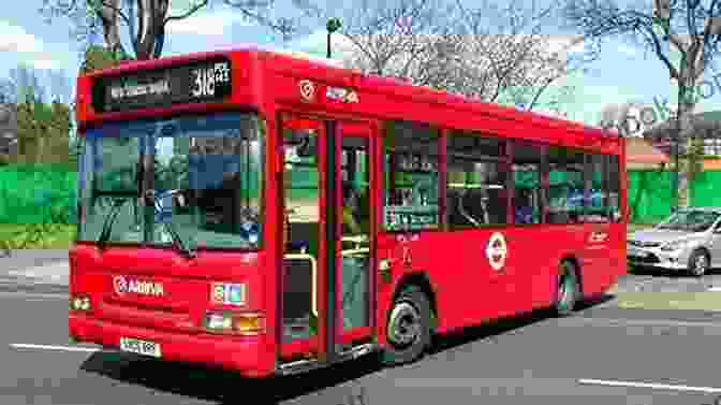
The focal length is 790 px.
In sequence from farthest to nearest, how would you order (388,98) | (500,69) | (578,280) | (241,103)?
(500,69)
(578,280)
(388,98)
(241,103)

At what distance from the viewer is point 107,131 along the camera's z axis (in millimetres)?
7160

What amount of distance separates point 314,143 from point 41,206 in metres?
26.2

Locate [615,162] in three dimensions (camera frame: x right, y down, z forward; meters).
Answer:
(4.36, -0.68, 13.53)

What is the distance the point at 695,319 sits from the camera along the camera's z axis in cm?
1221

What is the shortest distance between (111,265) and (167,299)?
2.42 ft

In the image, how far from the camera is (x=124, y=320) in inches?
272

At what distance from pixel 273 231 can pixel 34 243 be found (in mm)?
20631

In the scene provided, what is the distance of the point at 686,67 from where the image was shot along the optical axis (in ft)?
78.5

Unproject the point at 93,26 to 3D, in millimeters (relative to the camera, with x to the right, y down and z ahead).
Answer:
(-6967, -4598, 20688)

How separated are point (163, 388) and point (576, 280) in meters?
7.24

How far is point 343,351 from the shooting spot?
7312 mm

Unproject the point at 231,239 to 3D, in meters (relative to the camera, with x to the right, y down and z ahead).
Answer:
(-1.05, 0.30, 6.41)

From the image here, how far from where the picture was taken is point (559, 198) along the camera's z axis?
37.8 ft

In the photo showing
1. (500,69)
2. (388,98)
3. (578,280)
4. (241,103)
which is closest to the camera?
(241,103)

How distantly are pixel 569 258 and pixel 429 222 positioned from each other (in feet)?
13.7

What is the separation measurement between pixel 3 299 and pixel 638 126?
710 inches

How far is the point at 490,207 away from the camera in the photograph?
32.3 feet

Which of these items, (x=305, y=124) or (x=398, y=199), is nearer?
(x=305, y=124)

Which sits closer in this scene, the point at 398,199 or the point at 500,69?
the point at 398,199

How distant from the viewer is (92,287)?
23.4 feet

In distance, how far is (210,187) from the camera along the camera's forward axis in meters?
6.50

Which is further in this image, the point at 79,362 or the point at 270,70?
the point at 79,362
